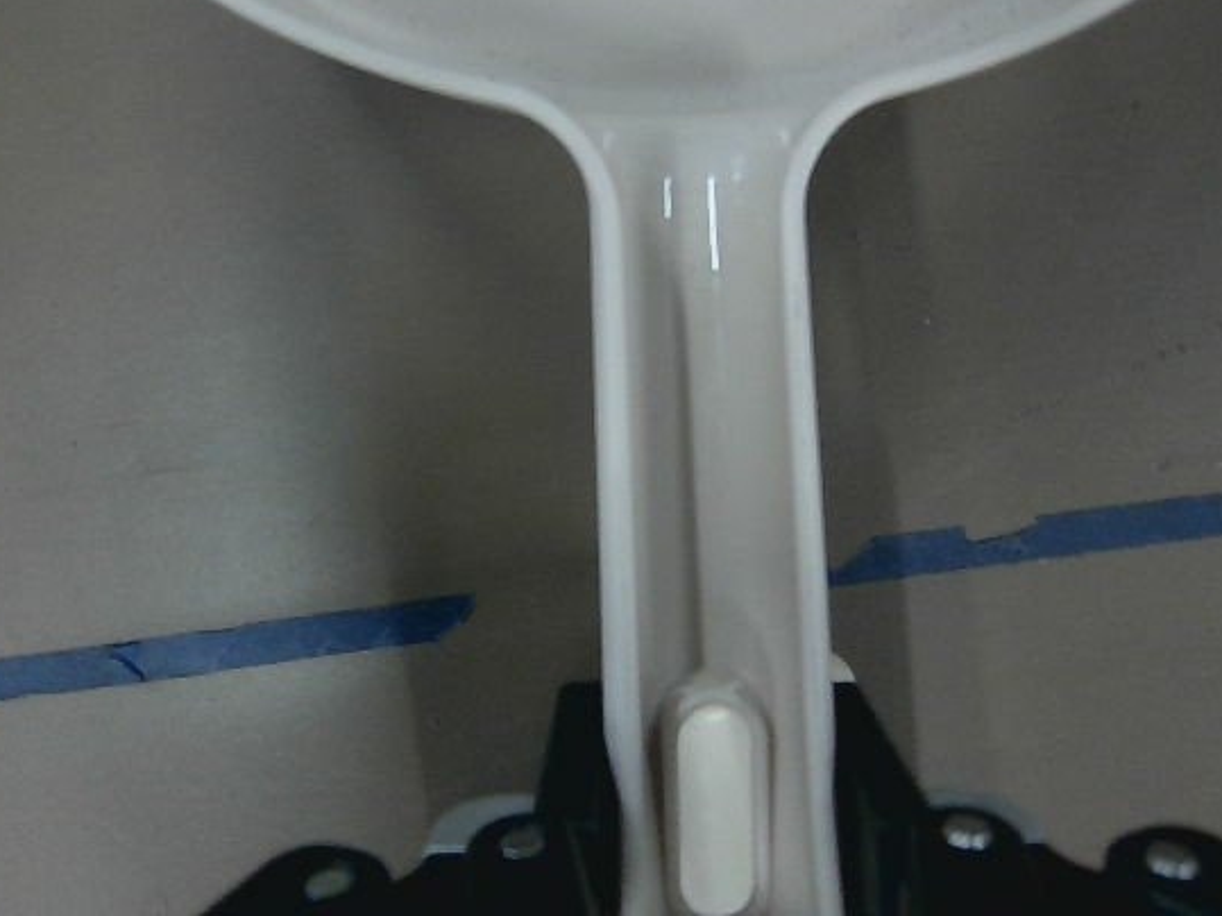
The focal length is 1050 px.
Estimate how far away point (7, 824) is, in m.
0.247
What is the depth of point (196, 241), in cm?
22.7
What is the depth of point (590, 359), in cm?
23.0
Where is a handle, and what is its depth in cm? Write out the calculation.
Pixel: (715, 565)
Opposite edges: (602, 523), (819, 515)
Apparent size = √((819 − 602)² + (523 − 515)²) = 217 px
True size ≈ 3.2 cm
Distance from the camera = focal length × true size / apparent size = 1050 × 3.2 / 217 = 15.5 cm
